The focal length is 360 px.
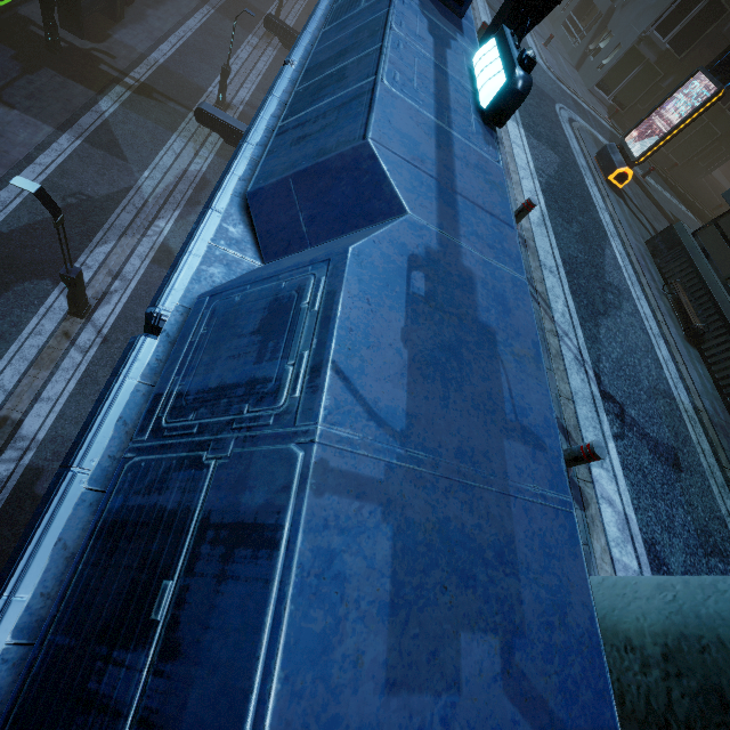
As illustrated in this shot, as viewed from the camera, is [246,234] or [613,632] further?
[246,234]

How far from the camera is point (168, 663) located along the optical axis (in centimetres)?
94

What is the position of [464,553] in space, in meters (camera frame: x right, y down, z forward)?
(0.33, 0.62, 1.20)

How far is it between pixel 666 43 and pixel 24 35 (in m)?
33.4

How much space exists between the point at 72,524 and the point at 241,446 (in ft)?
2.59

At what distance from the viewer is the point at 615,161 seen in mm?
12914

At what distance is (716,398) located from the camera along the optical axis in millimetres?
8609

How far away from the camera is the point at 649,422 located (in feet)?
21.5

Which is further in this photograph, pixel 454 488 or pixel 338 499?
pixel 454 488

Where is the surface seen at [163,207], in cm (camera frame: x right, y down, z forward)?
(-1004, -788, 1820)

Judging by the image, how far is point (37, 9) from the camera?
1994cm

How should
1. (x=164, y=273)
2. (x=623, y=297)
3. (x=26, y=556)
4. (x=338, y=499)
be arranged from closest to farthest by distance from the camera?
(x=338, y=499) → (x=26, y=556) → (x=623, y=297) → (x=164, y=273)

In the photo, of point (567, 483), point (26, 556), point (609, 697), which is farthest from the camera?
point (26, 556)

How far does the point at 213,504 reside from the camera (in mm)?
1158

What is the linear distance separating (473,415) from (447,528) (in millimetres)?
483

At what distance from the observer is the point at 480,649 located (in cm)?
108

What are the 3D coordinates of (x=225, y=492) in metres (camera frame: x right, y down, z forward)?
(-0.45, 0.41, 1.17)

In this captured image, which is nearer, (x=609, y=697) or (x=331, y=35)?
(x=609, y=697)

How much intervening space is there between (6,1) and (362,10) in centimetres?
3049

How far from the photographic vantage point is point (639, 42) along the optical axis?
62.8 ft

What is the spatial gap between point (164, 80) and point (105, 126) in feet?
21.0

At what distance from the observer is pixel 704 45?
2017 cm

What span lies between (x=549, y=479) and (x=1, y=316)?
1784 cm
